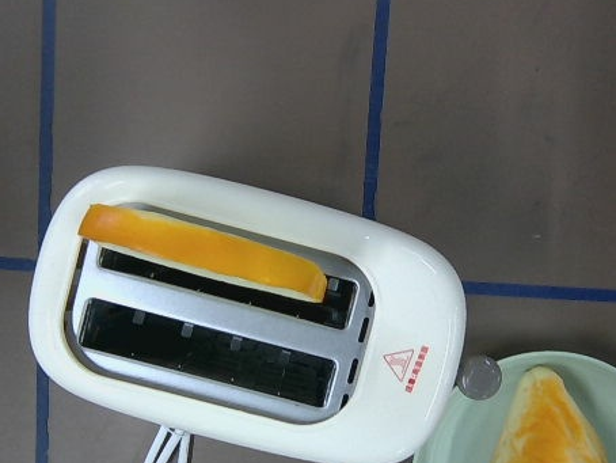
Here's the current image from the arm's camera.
more distant: the spot at pixel (314, 291) or the spot at pixel (35, 436)	The spot at pixel (35, 436).
more distant: the spot at pixel (462, 390) or the spot at pixel (324, 159)	The spot at pixel (324, 159).
the spot at pixel (487, 435) distance from lens	47.4 cm.
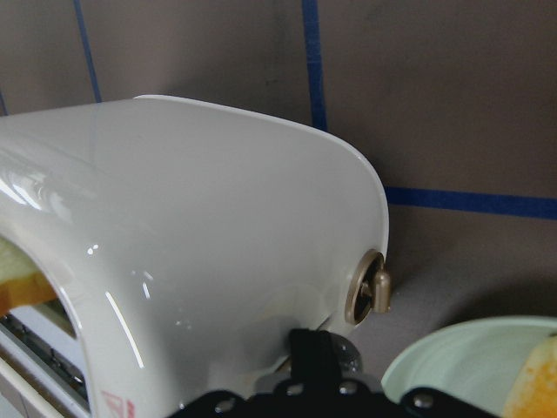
more distant: the spot at pixel (277, 253) or the spot at pixel (538, 358)	The spot at pixel (538, 358).
more distant: the spot at pixel (13, 377) or the spot at pixel (156, 309)	The spot at pixel (13, 377).
the spot at pixel (337, 295) distance from lens	18.2 cm.
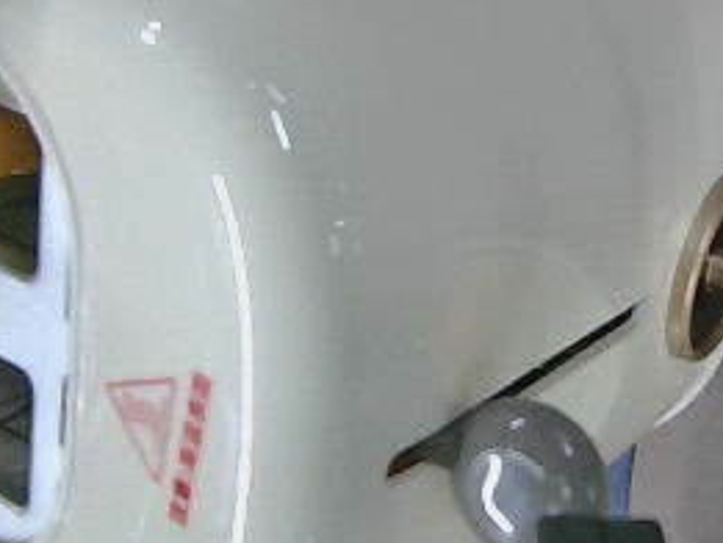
more distant: the spot at pixel (710, 101) or the spot at pixel (128, 195)	The spot at pixel (710, 101).
the spot at pixel (153, 383) distance from lens	18.2 cm.
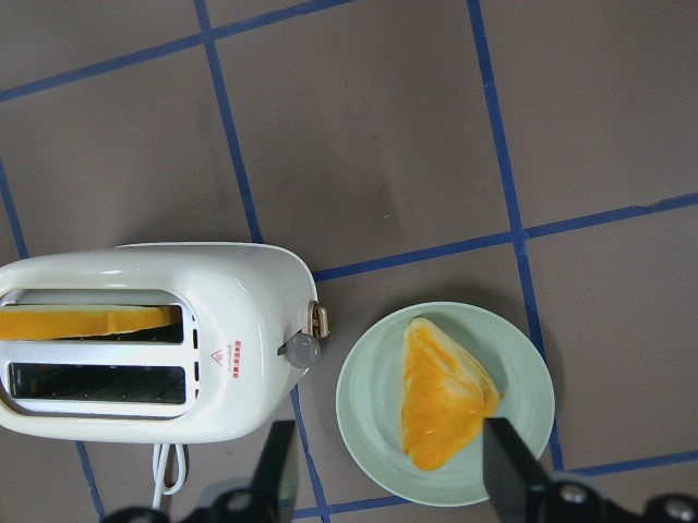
more distant: the spot at pixel (461, 432) or the spot at pixel (485, 458)	The spot at pixel (461, 432).
the spot at pixel (495, 172) distance from lens	45.0 cm.
